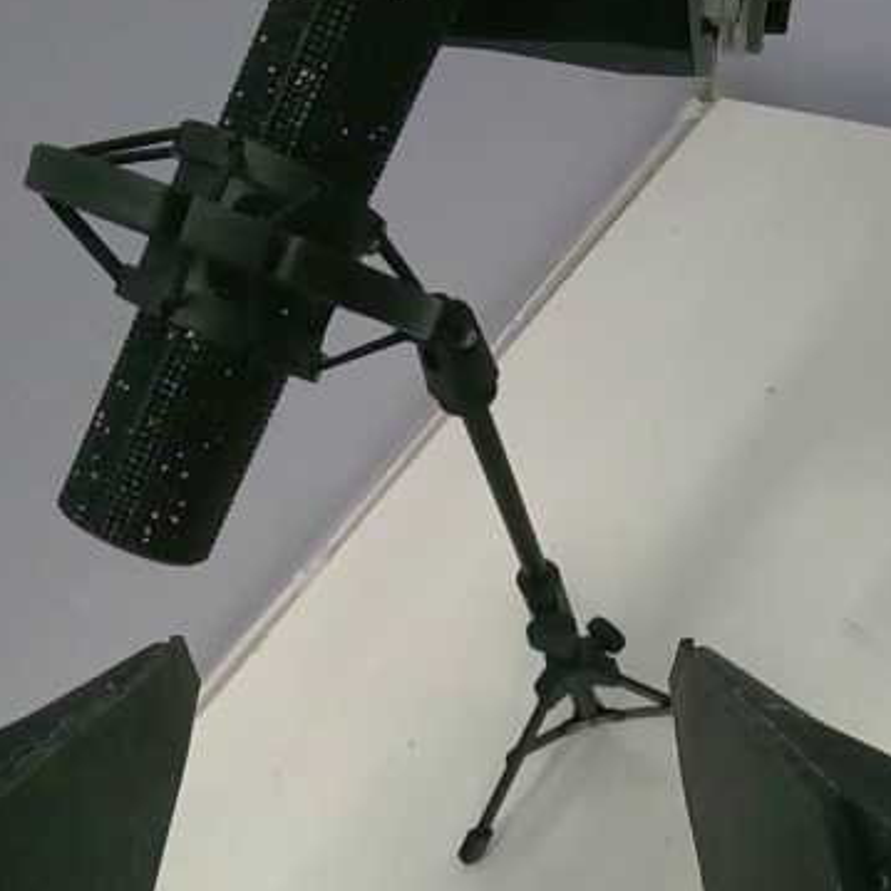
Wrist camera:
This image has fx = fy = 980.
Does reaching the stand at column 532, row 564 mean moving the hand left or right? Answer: right
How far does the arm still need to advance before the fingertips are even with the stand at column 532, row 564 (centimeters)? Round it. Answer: 18
